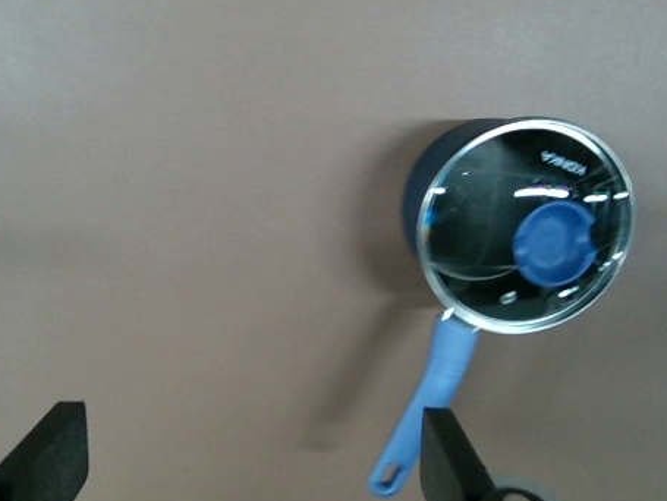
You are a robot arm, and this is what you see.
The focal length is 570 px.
Seen from the camera, the blue knob at x=551, y=248 lies at a depth of 41.9 centimeters.
Out of the spot at pixel x=211, y=384 and the spot at pixel x=601, y=283, the one further from the camera is the spot at pixel x=211, y=384.
Checking the spot at pixel x=54, y=368 against the spot at pixel x=491, y=180, the one with less depth is the spot at pixel x=491, y=180.
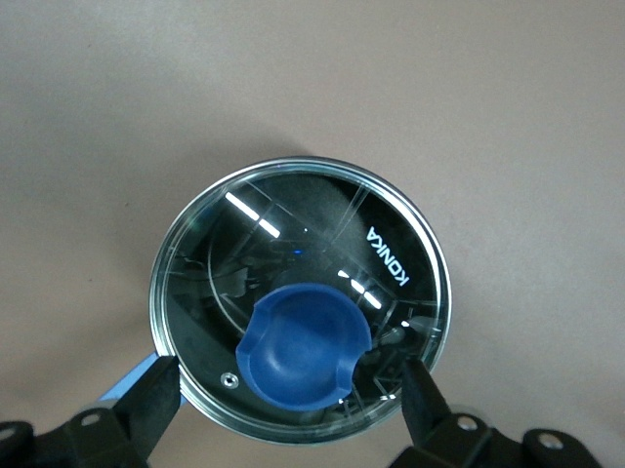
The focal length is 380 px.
Seen from the camera, the spot at pixel x=388, y=54 lies at a depth of 27.2 centimeters.
Out of the spot at pixel x=166, y=445 and the blue knob at x=305, y=341, the one further from the camera is the spot at pixel x=166, y=445.
Checking the spot at pixel x=98, y=155 against the spot at pixel x=430, y=421, the one with less depth is the spot at pixel x=430, y=421.
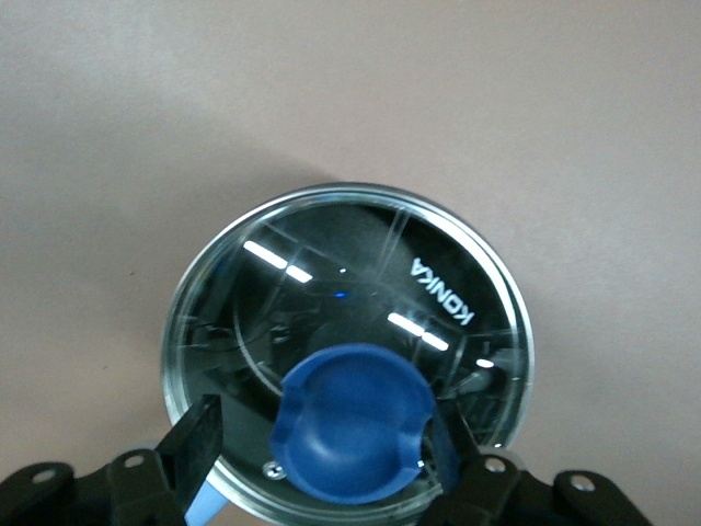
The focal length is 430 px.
Seen from the camera, the spot at pixel x=645, y=179 lies at a depth of 27.0 centimeters.
Out of the spot at pixel x=213, y=310 and the blue knob at x=353, y=422, the one further from the camera is the spot at pixel x=213, y=310.
